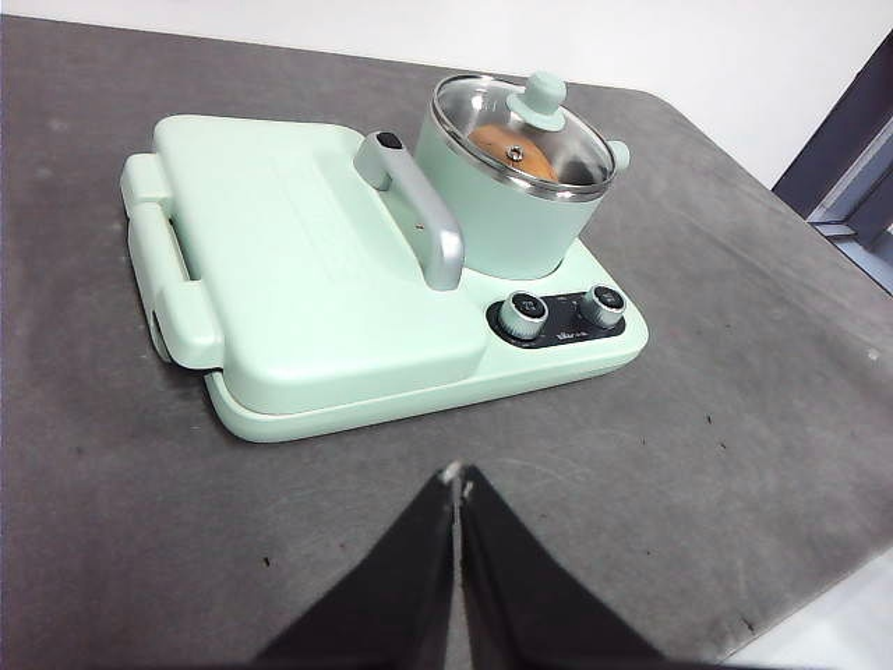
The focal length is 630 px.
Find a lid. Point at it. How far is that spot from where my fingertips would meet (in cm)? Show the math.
Where the fingertips would meet: pixel (462, 487), depth ≈ 12.3 cm
Lid: pixel (512, 129), depth ≈ 48.1 cm
Forward = object depth − fingertip depth = 48.1 − 12.3 = 35.8 cm
Right of the fingertips ≈ 4.1 cm
Down from the fingertips ≈ -18.6 cm
Straight-line distance = √(forward² + right² + down²) = √(35.8² + 4.1² + (-18.6)²) = 40.6 cm
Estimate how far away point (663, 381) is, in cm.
58.3
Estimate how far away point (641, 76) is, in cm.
111.1
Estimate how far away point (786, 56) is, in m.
1.247
